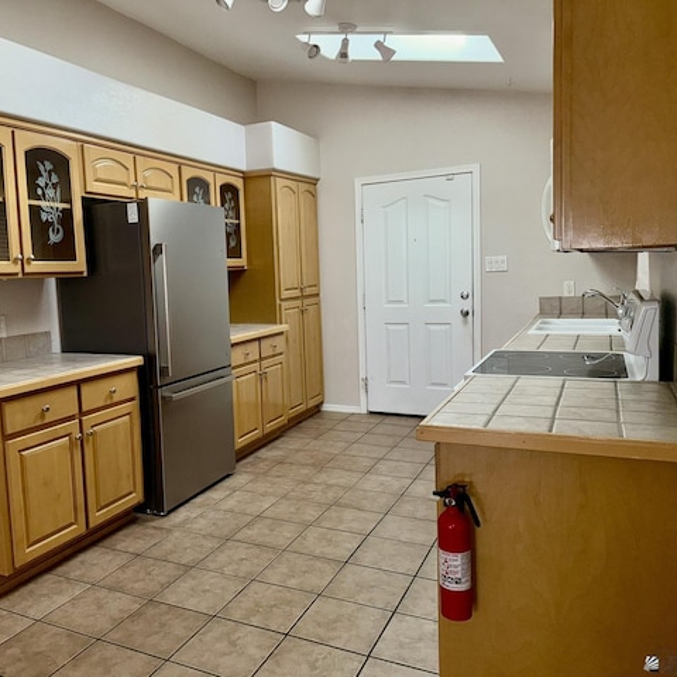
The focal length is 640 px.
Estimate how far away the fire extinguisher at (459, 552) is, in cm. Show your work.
Opposite edges: (455, 482), (463, 622)
Actual size: about 33.8 cm
Size in the image = sqrt((463 - 455)^2 + (622 - 482)^2) = 140 px
Depth = focal length * actual size / size in the image = 640 * 33.8 / 140 = 154.5 cm
